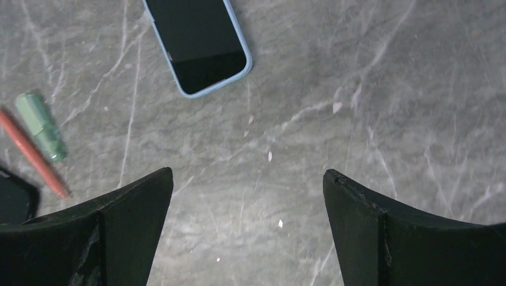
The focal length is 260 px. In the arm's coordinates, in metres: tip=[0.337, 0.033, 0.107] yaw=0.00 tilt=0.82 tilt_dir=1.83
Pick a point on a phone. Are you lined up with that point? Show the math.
Phone: pixel (196, 25)
Spot straight below the gripper: (279, 152)
Gap right in the image ≈ -0.075 m
Gap up in the image ≈ 0.118 m
Image right, in the arm's axes = (cos(yaw), sin(yaw)) = (cos(0.00), sin(0.00)) = (1.000, 0.000)
Image up, in the arm's axes = (-sin(yaw), cos(yaw)) = (0.000, 1.000)
Move = gap right × image right + gap up × image up = -0.075 × (1.000, 0.000) + 0.118 × (0.000, 1.000) = (-0.075, 0.118) m
Goal = tip + move = (0.337, 0.033) + (-0.075, 0.118) = (0.262, 0.151) m
Length of the move = √((-0.075)² + 0.118²) = 0.140 m
Lined up (within 0.02 m)? 0.140 ≥ 0.02, so no
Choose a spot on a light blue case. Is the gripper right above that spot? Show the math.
Light blue case: pixel (243, 72)
Spot straight below the gripper: (279, 152)
Gap right in the image ≈ -0.030 m
Gap up in the image ≈ 0.073 m
Image right, in the arm's axes = (cos(yaw), sin(yaw)) = (cos(0.00), sin(0.00)) = (1.000, 0.000)
Image up, in the arm's axes = (-sin(yaw), cos(yaw)) = (0.000, 1.000)
Move = gap right × image right + gap up × image up = -0.030 × (1.000, 0.000) + 0.073 × (0.000, 1.000) = (-0.030, 0.073) m
Goal = tip + move = (0.337, 0.033) + (-0.030, 0.073) = (0.307, 0.106) m
Length of the move = √((-0.030)² + 0.073²) = 0.079 m
Lined up (within 0.02 m)? 0.079 ≥ 0.02, so no
